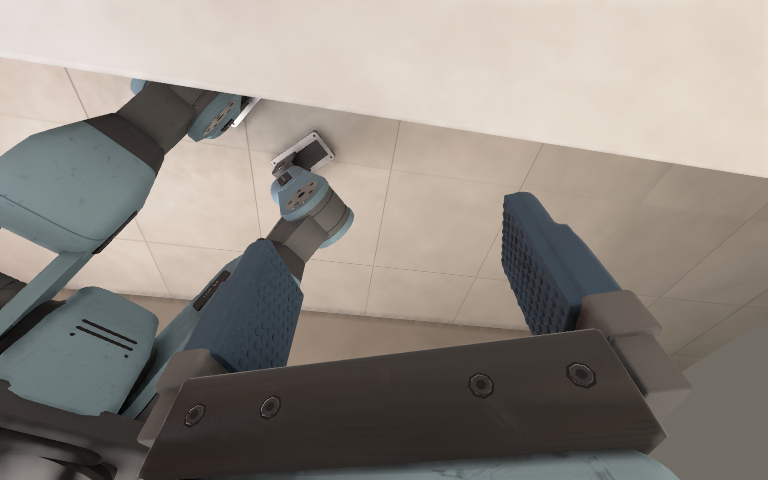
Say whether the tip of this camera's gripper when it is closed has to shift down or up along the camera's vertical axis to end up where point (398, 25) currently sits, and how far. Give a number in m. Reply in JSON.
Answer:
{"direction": "up", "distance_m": 0.168}

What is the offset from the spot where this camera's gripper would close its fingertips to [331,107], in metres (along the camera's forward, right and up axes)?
(0.135, -0.049, 0.123)

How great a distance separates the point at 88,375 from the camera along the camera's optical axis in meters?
0.38

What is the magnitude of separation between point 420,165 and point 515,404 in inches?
46.81

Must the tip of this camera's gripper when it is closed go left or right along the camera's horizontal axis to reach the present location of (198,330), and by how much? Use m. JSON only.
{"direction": "left", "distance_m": 0.060}

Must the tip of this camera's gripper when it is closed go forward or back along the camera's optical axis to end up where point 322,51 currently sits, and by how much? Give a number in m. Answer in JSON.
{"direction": "forward", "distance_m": 0.107}

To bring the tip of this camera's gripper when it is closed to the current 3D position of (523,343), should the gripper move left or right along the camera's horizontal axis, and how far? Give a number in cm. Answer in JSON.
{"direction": "right", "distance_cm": 2.6}

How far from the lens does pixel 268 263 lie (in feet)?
0.39

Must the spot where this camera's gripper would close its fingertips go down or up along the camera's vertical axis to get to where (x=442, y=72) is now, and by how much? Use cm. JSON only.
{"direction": "up", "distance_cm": 14.3}

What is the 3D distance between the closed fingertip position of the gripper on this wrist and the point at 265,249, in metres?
0.05

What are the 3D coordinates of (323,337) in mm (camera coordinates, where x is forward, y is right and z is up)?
(1666, -335, -541)

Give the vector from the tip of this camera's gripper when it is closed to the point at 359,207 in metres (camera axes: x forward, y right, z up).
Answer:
(1.186, -0.110, 0.148)

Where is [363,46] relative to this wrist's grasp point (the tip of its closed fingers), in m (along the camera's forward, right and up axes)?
(0.105, -0.019, 0.157)

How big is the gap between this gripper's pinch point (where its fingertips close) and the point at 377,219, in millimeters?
1232

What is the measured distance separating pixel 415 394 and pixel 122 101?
142.8 cm

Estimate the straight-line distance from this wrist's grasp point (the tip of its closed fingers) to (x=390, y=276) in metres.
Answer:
1.48

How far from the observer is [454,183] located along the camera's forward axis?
1.24 meters

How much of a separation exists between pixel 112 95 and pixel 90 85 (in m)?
0.06

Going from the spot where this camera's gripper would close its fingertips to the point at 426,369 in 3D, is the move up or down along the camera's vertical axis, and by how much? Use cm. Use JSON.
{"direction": "down", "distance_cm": 2.1}

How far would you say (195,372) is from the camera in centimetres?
8.1
